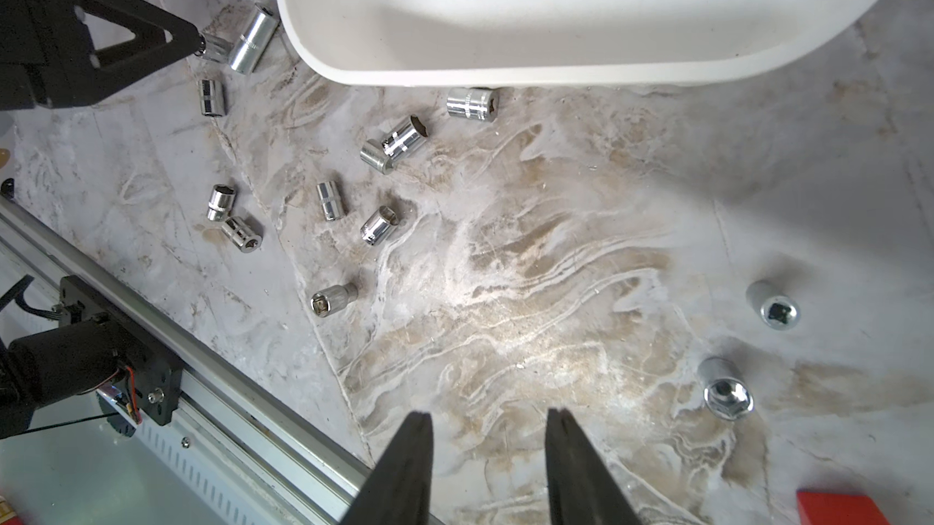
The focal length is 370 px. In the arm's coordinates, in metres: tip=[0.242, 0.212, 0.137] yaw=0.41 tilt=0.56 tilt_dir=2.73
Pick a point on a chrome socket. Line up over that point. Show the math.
Chrome socket: pixel (383, 220)
Going straight down, the gripper lands at: (578, 302)
Offset right in the image ~ -0.119 m
Offset up in the image ~ 0.040 m
Image right, in the arm's axes = (cos(yaw), sin(yaw)) = (cos(0.41), sin(0.41)) = (0.917, 0.399)
Image up, in the arm's axes = (-sin(yaw), cos(yaw)) = (-0.399, 0.917)
Move = offset right * image right + offset up * image up = -0.119 * (0.917, 0.399) + 0.040 * (-0.399, 0.917) = (-0.125, -0.011) m
New position = tip + move = (0.242, 0.212) + (-0.125, -0.011) = (0.117, 0.201) m
Distance to move = sqrt((-0.125)**2 + (-0.011)**2) = 0.125 m
Lined up to begin with (within 0.02 m)? 0.125 >= 0.02, so no
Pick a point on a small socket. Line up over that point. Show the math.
Small socket: pixel (236, 229)
Going straight down, the gripper lands at: (578, 302)
Offset right in the image ~ -0.259 m
Offset up in the image ~ 0.030 m
Image right, in the arm's axes = (cos(yaw), sin(yaw)) = (cos(0.41), sin(0.41)) = (0.917, 0.399)
Image up, in the arm's axes = (-sin(yaw), cos(yaw)) = (-0.399, 0.917)
Move = offset right * image right + offset up * image up = -0.259 * (0.917, 0.399) + 0.030 * (-0.399, 0.917) = (-0.249, -0.076) m
New position = tip + move = (0.242, 0.212) + (-0.249, -0.076) = (-0.007, 0.136) m
Distance to move = sqrt((-0.249)**2 + (-0.076)**2) = 0.260 m
Lined up to begin with (within 0.02 m)? 0.260 >= 0.02, so no
